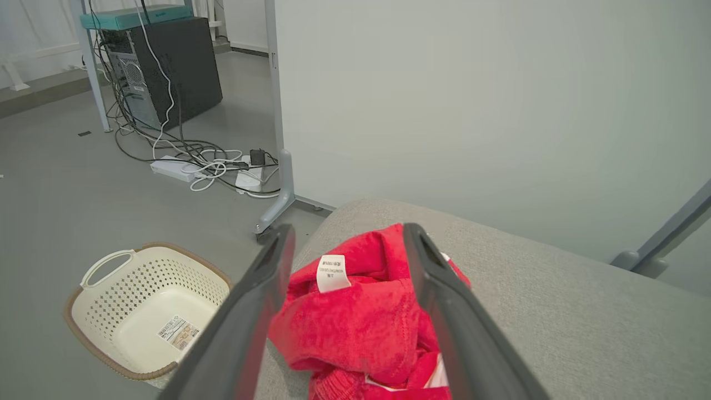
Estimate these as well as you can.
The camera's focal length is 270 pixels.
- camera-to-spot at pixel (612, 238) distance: 24.2 in
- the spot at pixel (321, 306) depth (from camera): 8.1 in
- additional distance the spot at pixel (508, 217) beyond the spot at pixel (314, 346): 19.1 in
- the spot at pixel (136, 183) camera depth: 38.3 in
